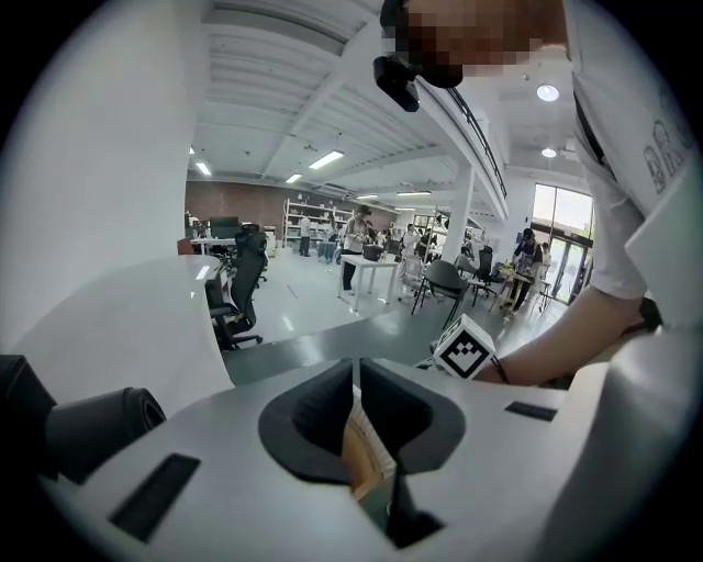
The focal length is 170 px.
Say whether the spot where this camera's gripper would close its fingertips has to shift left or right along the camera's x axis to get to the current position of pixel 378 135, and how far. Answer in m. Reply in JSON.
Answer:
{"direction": "right", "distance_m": 0.443}

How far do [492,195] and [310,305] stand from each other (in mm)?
4816

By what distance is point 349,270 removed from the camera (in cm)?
303.7

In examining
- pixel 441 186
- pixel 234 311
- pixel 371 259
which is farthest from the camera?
pixel 441 186

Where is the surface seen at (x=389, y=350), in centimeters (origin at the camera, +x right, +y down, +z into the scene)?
(34.5, 64.5, 140.5)

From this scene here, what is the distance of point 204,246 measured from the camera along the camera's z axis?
2920 mm

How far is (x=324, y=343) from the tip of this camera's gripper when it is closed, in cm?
134.0

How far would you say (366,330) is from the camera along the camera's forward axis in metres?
1.651

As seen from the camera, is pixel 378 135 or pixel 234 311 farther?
pixel 378 135

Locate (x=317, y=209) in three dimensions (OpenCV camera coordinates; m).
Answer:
(-1.064, -2.269, 5.038)

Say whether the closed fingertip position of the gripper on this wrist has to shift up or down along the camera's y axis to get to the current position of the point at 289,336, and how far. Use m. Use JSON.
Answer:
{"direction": "down", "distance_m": 0.583}

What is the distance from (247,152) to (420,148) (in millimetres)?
3734

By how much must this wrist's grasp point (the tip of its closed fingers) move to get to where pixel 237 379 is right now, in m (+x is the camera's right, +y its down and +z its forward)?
(-0.701, 0.560, 0.697)

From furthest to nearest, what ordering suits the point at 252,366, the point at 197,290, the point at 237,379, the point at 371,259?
1. the point at 371,259
2. the point at 252,366
3. the point at 237,379
4. the point at 197,290

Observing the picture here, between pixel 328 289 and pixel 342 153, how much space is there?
2.421m

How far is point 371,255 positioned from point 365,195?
318.1cm

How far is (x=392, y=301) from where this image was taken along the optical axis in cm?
292.9

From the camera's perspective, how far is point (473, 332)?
7.50 inches

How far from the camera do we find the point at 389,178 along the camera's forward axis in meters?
4.110

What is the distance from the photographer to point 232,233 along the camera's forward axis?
2.971 meters

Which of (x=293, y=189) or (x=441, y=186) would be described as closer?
(x=441, y=186)

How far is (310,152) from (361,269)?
2.923 m

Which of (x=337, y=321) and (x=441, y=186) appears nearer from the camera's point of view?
(x=337, y=321)

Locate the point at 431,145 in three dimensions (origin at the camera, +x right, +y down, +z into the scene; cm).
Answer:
(133.9, -224.9, 216.4)

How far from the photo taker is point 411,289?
3.354 metres

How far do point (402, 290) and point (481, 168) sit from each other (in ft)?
9.595

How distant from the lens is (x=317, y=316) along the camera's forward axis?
7.182 feet
